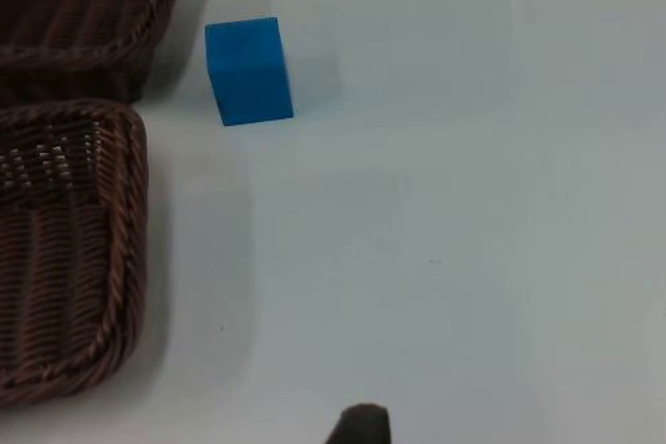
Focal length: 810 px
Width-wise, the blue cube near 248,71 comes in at 4.8 centimetres.
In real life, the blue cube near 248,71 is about 6.9 centimetres long.
